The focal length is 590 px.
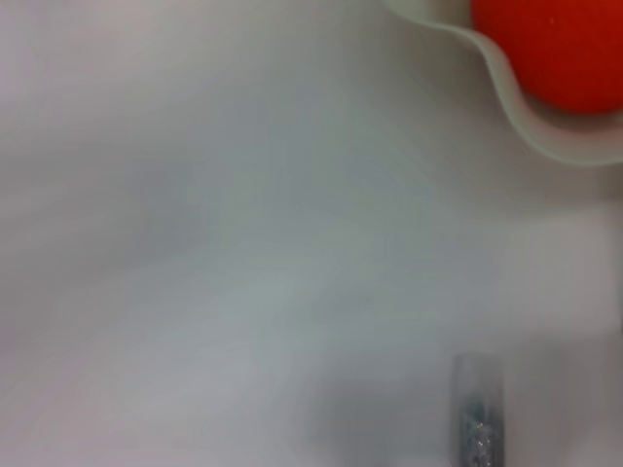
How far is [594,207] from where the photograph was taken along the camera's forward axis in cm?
22.5

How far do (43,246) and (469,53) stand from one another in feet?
0.600

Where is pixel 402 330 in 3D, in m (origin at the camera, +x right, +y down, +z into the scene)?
(0.030, 0.034, 0.210)

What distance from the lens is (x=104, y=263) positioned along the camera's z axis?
0.217 meters

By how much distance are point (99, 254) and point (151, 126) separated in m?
0.054

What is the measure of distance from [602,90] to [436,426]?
12.6 centimetres

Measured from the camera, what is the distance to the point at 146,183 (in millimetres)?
226

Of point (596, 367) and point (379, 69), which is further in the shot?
point (379, 69)

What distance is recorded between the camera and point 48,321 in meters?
0.210

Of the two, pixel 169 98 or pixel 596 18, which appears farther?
pixel 169 98

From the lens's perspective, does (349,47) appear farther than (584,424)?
Yes

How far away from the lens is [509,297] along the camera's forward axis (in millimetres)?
215

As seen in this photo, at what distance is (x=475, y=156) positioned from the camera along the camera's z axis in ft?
0.758

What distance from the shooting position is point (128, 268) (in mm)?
216

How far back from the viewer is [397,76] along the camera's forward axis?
0.791 feet

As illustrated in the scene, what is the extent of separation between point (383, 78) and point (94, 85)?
11.6cm

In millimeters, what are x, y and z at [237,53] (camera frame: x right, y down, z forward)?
(-33, -75, 243)

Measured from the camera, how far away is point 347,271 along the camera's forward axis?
21.6 cm

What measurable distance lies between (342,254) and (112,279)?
8.4 centimetres

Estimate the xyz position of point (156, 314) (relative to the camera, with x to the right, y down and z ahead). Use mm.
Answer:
(-58, 29, 211)

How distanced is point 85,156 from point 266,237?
7.8 cm
